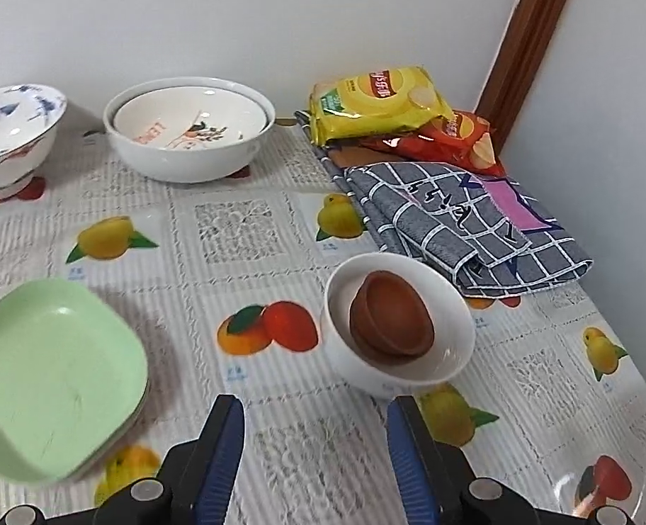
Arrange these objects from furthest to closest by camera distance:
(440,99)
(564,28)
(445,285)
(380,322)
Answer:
(564,28)
(440,99)
(445,285)
(380,322)

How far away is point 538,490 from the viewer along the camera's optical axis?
29.2 cm

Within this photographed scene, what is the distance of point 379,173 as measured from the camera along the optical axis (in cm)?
47.4

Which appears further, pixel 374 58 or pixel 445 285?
pixel 374 58

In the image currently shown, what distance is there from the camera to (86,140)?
485 mm

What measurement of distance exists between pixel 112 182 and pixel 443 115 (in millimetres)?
403

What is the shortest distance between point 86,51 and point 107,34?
33 millimetres

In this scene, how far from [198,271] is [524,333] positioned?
0.328m

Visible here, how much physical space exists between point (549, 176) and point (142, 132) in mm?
629

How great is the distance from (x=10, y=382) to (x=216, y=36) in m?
0.464

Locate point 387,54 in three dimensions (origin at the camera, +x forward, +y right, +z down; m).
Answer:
(0.610, 0.099, -0.319)

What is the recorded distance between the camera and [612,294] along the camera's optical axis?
1.865 ft

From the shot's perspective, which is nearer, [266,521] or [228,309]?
[266,521]

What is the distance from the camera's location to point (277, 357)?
0.334m

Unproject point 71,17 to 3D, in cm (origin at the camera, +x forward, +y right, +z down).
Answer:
(39.9, -29.6, -30.2)

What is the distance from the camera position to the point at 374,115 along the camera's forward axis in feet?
1.726

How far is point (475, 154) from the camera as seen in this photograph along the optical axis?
0.552 metres

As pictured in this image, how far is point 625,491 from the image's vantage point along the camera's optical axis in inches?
11.79

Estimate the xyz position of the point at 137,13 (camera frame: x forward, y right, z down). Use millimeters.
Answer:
(435, -222, -309)

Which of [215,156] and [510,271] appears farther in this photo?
[510,271]

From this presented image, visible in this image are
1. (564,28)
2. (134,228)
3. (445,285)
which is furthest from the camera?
(564,28)

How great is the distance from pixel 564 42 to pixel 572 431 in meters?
0.596

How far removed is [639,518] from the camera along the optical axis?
0.914 ft
